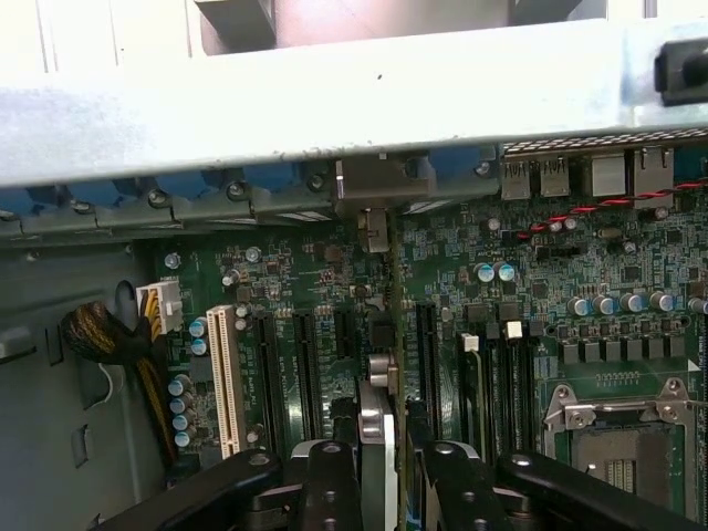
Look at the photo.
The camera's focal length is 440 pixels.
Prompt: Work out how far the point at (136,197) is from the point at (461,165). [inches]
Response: ~3.1 in

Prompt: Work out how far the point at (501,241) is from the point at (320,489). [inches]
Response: ~6.4 in

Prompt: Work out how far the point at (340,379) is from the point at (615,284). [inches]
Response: ~5.7 in

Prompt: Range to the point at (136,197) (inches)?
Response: ~4.2 in

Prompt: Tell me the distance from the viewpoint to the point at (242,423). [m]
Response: ~0.220 m

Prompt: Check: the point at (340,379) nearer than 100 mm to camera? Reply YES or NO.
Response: NO

